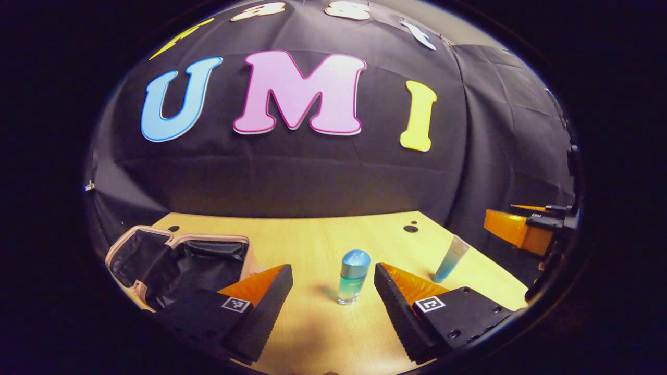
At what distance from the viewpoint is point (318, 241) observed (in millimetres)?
437

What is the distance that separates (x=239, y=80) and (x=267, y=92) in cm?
10.4

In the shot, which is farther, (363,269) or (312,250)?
(312,250)

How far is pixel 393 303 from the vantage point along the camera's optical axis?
0.08m

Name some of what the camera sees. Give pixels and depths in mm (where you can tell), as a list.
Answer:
- slim blue-tipped tube (450, 258): 250 mm
- wooden table (312, 234): 468 mm
- small suitcase (156, 245)
- glass bottle (353, 276)

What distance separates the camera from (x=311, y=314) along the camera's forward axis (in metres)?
0.21

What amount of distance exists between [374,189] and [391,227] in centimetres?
15.5

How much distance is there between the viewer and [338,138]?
447mm

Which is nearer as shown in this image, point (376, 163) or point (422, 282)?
point (422, 282)

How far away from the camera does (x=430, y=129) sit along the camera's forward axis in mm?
508

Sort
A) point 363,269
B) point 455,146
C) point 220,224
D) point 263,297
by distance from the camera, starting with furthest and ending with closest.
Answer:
point 455,146
point 220,224
point 363,269
point 263,297

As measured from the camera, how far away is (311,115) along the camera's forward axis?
0.41 metres

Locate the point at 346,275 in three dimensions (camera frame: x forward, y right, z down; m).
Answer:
(0.201, 0.019, 0.132)

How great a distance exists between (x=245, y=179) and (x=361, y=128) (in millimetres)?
384

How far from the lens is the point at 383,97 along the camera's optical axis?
42.1 cm

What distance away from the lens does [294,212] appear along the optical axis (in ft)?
1.72

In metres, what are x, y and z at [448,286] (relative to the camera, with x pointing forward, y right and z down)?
(0.275, 0.293, 0.276)

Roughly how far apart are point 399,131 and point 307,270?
521mm
